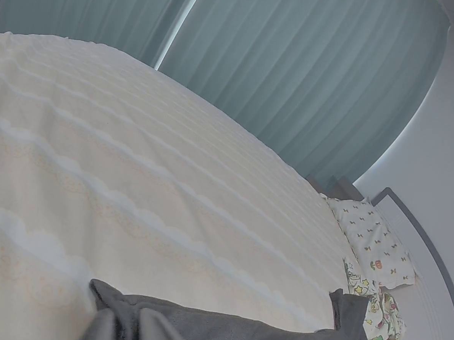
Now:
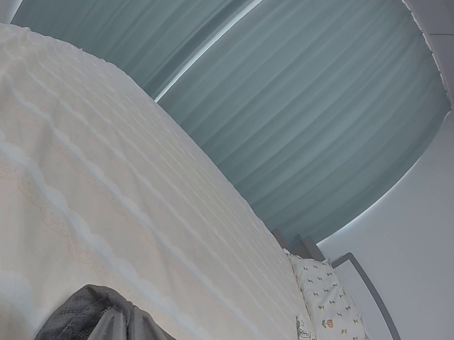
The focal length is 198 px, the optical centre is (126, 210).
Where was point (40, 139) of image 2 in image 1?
[44, 119]
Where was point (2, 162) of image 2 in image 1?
[12, 143]
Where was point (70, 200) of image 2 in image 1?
[83, 163]
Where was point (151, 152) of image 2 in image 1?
[159, 113]
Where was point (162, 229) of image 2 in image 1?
[183, 179]
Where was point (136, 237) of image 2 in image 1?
[156, 188]
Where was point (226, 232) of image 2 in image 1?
[254, 179]
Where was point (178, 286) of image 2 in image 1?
[210, 231]
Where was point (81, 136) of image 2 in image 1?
[84, 110]
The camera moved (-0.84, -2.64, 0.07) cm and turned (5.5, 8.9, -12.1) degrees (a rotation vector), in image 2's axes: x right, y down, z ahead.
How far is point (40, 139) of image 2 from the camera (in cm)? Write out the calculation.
Same point in image 1: (44, 119)
Lens distortion: too large to triangulate
Estimated depth ≈ 18.7 cm
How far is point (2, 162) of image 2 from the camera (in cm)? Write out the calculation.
Same point in image 1: (12, 143)
Lens distortion: too large to triangulate
Estimated depth ≈ 13.9 cm
